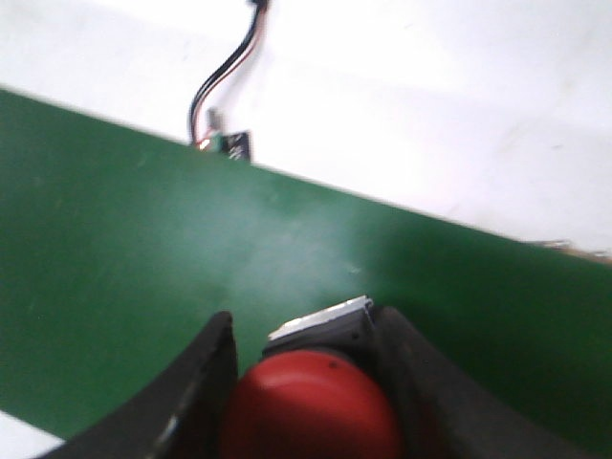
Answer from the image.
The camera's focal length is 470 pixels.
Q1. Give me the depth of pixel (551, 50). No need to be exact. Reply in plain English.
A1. Roughly 26 cm.

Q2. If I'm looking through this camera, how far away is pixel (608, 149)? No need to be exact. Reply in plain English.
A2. The depth is 25 cm.

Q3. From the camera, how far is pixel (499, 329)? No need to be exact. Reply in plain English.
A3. It's roughly 19 cm from the lens.

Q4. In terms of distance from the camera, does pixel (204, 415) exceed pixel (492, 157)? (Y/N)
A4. N

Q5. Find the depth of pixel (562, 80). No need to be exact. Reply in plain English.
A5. 26 cm.

